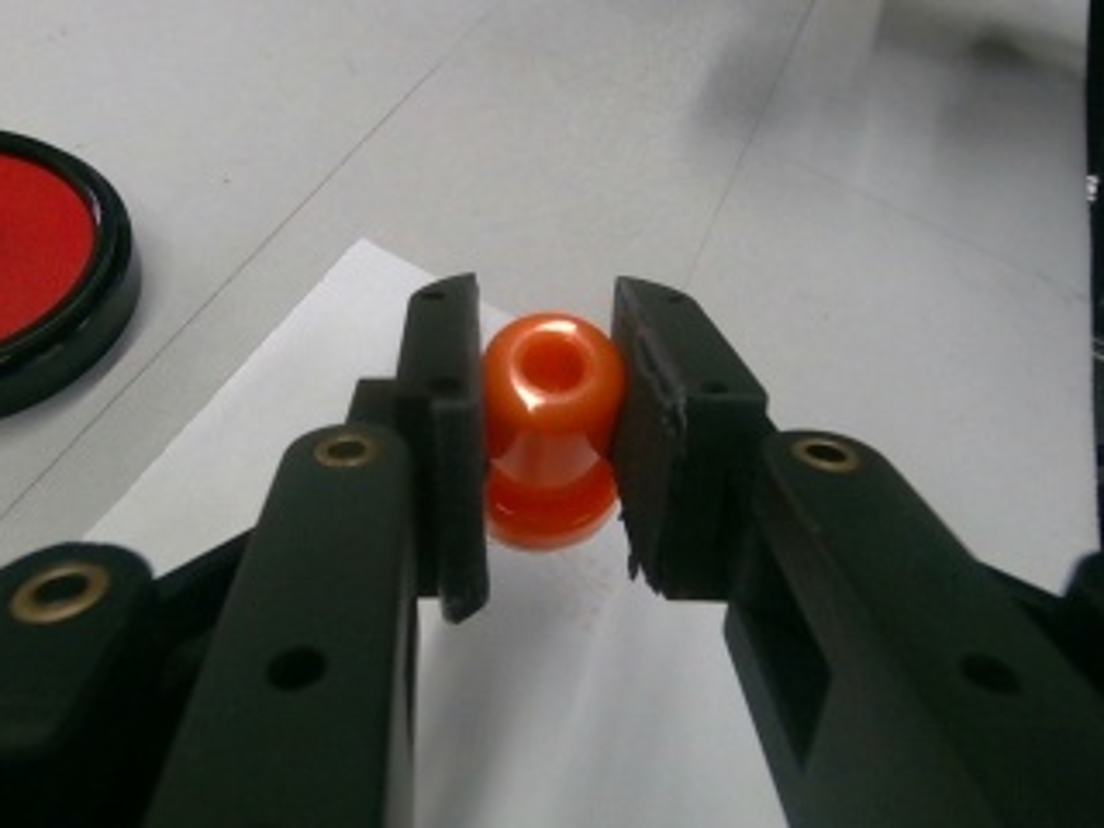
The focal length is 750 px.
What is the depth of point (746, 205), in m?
0.211
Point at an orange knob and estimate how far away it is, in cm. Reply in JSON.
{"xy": [550, 360], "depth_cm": 9.8}
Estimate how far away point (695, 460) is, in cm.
7.9
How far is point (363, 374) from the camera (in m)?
0.159
